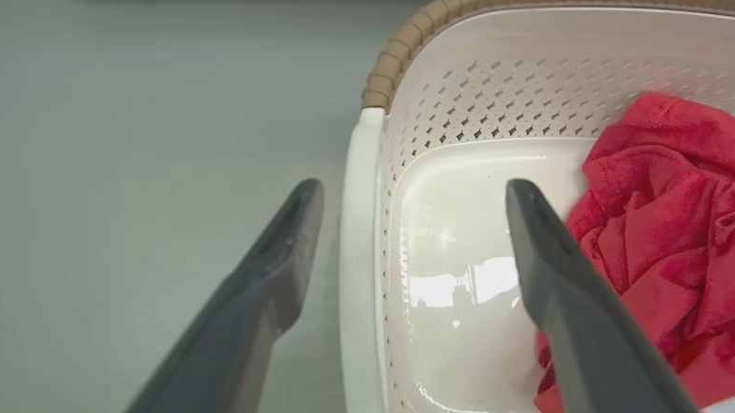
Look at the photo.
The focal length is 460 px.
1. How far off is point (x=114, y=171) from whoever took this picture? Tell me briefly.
It's roughly 0.32 metres from the lens.
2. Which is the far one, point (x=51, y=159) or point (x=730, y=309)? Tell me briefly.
Point (x=51, y=159), I'd say.
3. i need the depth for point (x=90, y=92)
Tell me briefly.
It's roughly 0.33 metres from the lens.
